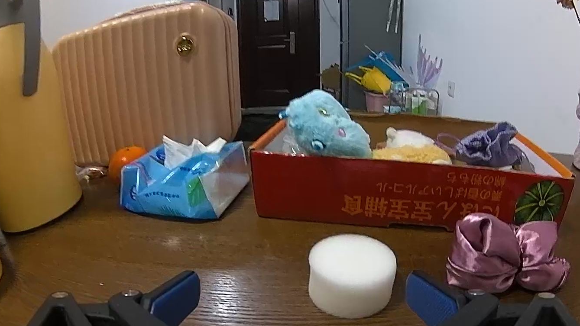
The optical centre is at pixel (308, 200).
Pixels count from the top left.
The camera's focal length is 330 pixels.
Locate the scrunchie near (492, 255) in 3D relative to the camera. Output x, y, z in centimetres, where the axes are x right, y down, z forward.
(12.9, 4.2, 19.2)

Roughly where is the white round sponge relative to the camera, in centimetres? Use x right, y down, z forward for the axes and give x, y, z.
(3.2, 4.9, 20.5)

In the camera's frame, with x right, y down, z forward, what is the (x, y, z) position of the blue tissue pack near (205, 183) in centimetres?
(-9.9, -1.1, 31.6)

